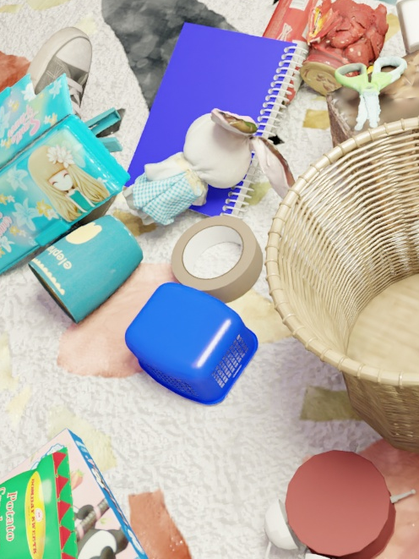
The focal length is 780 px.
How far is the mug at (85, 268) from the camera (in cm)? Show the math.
Opposite edges: (50, 294), (130, 231)
Physical size parallel to the image plane ≈ 11.2 cm
Apparent size = √((130 − 50)² + (294 − 231)²) = 102 px
Distance = focal length × physical size / apparent size = 780 × 11.2 / 102 = 85.6 cm
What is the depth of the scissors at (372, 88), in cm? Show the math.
Opposite edges: (375, 60), (375, 128)
Physical size parallel to the image plane ≈ 6.0 cm
Apparent size = 128 − 60 = 68 px
Distance = focal length × physical size / apparent size = 780 × 6.0 / 68 = 68.8 cm
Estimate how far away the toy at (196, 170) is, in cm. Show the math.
Opposite edges: (123, 195), (282, 156)
Physical size parallel to the image plane ≈ 17.5 cm
Apparent size = √((282 − 123)² + (195 − 156)²) = 164 px
Distance = focal length × physical size / apparent size = 780 × 17.5 / 164 = 83.2 cm
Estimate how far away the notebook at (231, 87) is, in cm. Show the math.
Opposite edges: (260, 36), (193, 211)
Physical size parallel to the image plane ≈ 21.5 cm
Apparent size = √((260 − 193)² + (211 − 36)²) = 187 px
Distance = focal length × physical size / apparent size = 780 × 21.5 / 187 = 89.7 cm
